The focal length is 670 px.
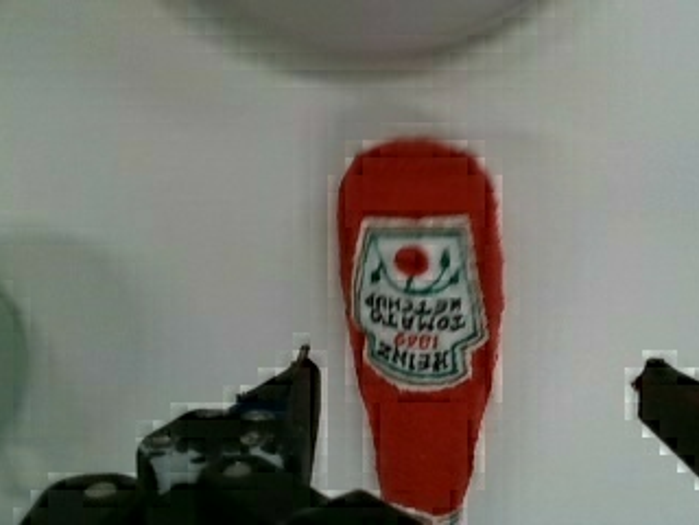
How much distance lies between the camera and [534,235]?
0.318 metres

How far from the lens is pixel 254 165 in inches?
12.74

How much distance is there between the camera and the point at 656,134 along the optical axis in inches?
12.88

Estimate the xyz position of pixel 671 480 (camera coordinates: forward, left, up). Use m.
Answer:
(0.307, -0.145, -0.098)

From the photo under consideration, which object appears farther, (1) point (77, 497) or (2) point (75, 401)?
(2) point (75, 401)

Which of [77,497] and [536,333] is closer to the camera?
[77,497]

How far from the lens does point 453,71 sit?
323 millimetres

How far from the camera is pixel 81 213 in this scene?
31.5 centimetres

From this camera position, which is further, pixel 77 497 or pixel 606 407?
pixel 606 407

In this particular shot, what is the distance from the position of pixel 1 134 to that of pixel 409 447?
9.21 inches

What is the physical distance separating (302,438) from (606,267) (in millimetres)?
239

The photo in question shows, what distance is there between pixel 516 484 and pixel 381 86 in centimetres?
19.4

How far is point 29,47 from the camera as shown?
317 millimetres

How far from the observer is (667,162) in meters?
0.326

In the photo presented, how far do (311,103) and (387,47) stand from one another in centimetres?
4.5

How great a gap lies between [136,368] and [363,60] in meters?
0.180

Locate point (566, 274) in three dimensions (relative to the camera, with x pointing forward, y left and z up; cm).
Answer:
(31.6, -10.2, -0.6)

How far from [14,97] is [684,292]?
1.074 ft

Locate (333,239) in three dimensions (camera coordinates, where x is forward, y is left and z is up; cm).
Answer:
(32.2, 0.8, 1.1)

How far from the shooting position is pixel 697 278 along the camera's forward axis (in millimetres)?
319

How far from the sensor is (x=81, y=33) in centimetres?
31.8
